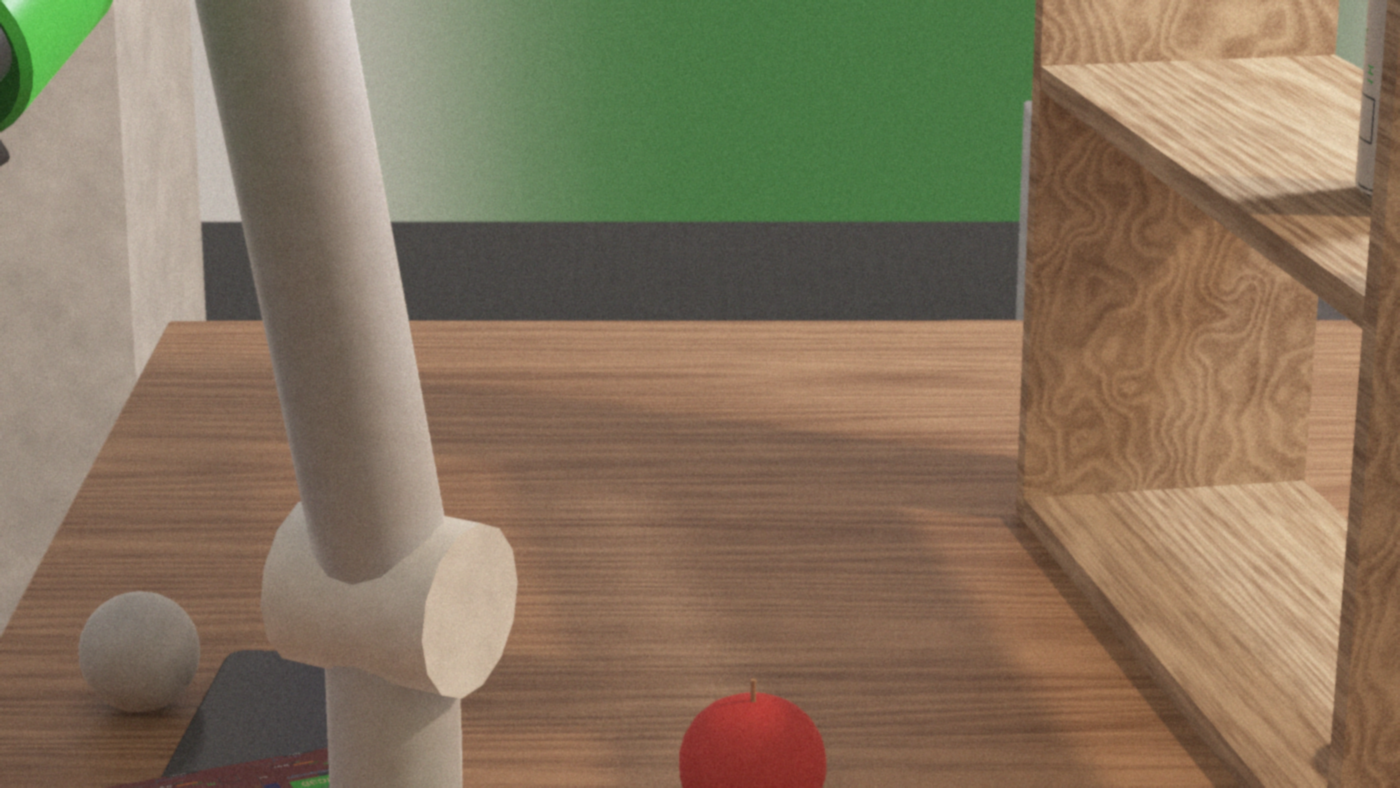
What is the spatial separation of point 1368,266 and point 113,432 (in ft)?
2.901

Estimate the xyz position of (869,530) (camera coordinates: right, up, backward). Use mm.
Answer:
(93, -75, -1647)

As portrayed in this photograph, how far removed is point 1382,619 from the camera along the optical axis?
3.953 feet

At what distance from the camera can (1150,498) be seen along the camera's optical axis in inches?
65.28

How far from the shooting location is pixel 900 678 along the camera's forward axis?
145.6cm

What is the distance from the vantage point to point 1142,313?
1636 mm

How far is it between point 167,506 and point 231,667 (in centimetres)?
25.4

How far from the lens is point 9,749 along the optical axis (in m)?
1.377

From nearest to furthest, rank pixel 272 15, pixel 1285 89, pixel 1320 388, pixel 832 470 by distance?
pixel 272 15
pixel 1285 89
pixel 832 470
pixel 1320 388

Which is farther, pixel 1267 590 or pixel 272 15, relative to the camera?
pixel 1267 590

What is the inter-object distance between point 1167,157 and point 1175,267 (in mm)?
245

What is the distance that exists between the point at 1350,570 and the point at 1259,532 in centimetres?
40.8

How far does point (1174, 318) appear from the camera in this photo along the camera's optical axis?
164.1 cm

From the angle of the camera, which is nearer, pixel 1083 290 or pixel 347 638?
pixel 347 638

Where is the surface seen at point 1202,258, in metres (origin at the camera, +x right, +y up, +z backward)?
(0.275, 0.074, -1.633)

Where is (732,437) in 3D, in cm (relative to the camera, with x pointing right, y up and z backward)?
(2.0, -2.6, -179.4)

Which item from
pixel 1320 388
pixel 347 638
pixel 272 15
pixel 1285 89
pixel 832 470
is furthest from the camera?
pixel 1320 388

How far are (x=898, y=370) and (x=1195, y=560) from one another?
1.273ft

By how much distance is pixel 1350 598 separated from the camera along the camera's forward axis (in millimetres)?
1205

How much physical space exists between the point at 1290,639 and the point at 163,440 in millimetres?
695

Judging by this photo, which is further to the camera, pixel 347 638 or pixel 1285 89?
pixel 1285 89

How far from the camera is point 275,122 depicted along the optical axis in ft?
3.362

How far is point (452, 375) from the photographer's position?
190.7 centimetres
